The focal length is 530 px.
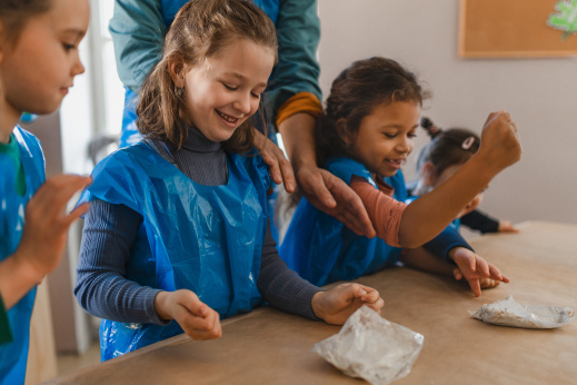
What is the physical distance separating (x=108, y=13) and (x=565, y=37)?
2.19 m

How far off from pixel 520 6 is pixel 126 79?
6.88 ft

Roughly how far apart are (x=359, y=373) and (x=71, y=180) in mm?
402

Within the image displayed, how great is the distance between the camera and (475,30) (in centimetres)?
256

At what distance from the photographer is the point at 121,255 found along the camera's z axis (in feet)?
2.70

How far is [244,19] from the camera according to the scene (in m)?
0.92

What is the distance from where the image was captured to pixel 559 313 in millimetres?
883

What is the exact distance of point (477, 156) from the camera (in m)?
0.89

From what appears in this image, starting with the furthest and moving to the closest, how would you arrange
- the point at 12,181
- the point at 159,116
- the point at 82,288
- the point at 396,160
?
the point at 396,160
the point at 159,116
the point at 82,288
the point at 12,181

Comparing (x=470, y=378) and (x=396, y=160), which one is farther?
(x=396, y=160)

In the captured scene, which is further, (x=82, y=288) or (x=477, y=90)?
(x=477, y=90)

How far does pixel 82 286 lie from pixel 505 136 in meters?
0.70

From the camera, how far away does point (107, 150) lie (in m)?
2.61

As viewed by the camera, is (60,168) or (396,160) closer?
(396,160)

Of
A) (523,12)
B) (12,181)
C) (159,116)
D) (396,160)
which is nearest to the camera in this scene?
(12,181)

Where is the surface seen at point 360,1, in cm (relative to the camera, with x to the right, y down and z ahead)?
(36, -96, 265)

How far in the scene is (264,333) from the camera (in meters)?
0.81

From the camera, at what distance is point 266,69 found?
3.05 ft

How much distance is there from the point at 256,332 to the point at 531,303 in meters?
0.52

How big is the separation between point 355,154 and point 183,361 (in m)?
0.72

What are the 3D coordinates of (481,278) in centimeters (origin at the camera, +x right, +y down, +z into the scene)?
(38, 17, 106)

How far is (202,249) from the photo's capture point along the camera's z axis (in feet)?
2.89

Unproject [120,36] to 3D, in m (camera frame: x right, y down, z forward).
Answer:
(-0.37, -0.35, 1.16)
